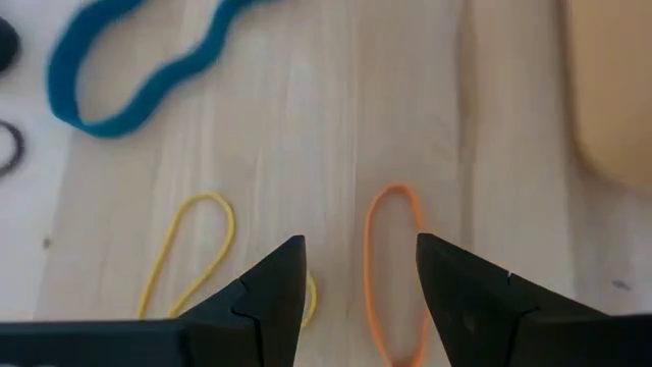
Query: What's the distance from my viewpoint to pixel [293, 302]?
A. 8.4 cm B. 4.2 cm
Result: A.
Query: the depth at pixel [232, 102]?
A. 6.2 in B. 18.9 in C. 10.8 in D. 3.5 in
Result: A.
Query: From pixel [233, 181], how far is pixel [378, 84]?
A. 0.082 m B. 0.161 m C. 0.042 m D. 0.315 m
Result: A.
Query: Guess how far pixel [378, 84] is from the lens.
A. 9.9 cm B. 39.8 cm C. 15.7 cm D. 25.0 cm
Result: C.
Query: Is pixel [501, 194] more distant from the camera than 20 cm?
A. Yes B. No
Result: B.
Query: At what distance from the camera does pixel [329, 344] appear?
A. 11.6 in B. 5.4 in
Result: B.
